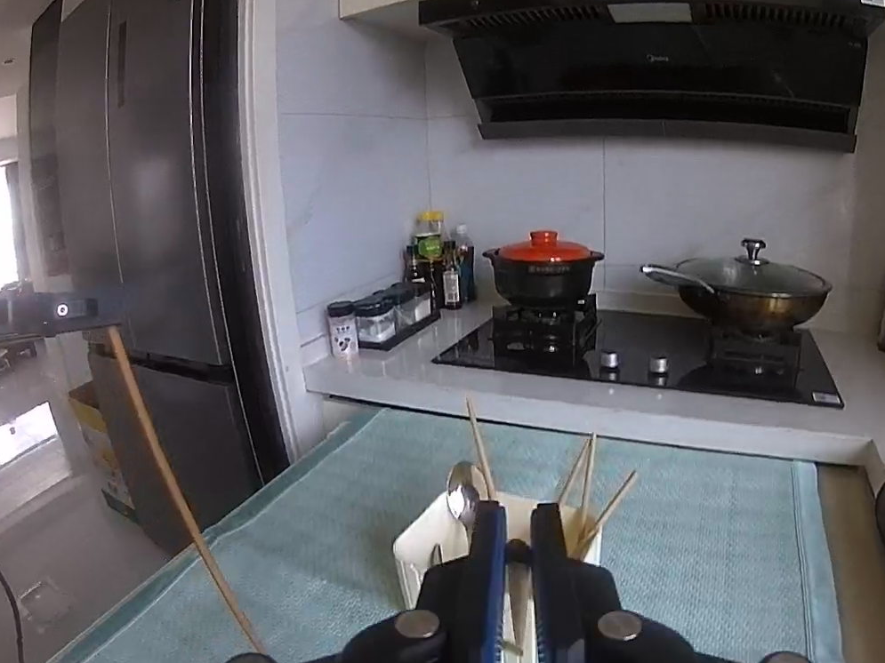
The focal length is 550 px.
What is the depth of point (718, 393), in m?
0.860
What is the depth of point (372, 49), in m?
1.073
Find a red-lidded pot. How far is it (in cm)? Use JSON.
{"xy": [540, 272], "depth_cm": 104.7}
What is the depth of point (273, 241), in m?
0.913
